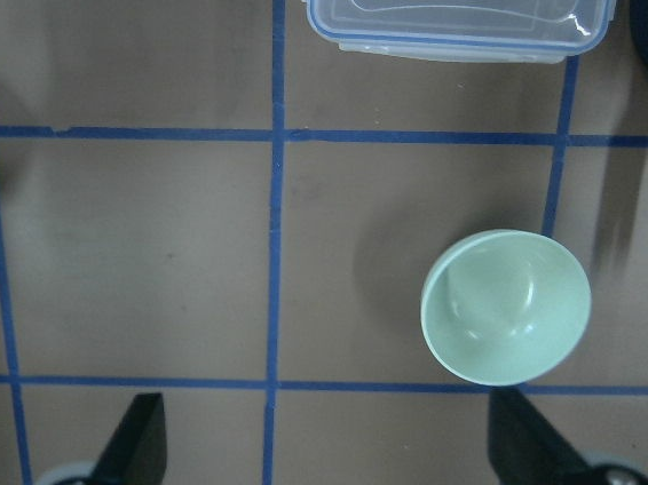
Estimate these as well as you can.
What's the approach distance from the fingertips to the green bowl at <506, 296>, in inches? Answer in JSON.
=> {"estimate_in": 12.3}
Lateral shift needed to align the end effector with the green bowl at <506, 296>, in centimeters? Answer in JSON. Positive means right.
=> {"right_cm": 18.7}
